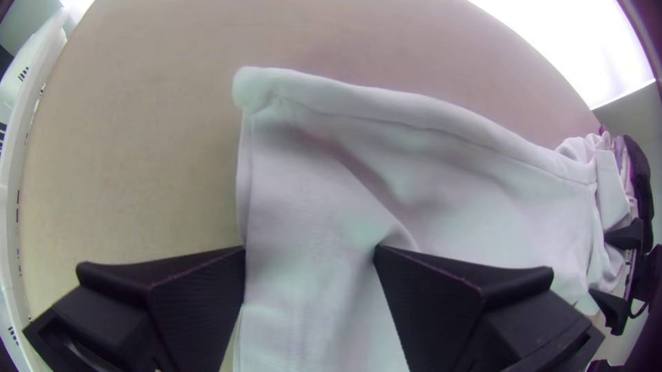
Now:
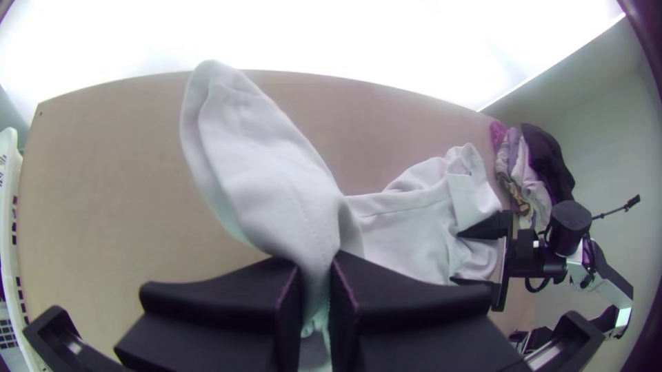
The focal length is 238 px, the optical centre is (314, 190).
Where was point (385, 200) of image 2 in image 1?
[564, 164]
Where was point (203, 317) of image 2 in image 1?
on the gripper
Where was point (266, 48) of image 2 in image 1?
out of view
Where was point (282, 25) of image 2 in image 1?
out of view
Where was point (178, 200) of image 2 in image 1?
[325, 69]
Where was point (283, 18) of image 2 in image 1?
out of view
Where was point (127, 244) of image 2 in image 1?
[196, 131]
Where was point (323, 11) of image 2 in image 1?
out of view
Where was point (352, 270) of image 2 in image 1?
on the gripper
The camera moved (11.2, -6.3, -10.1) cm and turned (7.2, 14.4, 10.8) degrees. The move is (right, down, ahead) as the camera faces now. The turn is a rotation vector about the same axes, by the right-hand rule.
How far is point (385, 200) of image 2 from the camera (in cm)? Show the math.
Match in image 1: (564, 164)
Lens distortion: too large to triangulate
Depth by eye: about 30.0 cm
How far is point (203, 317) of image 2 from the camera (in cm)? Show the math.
Match in image 1: it moves with the camera, so can't triangulate
Depth by eye: about 4.2 cm
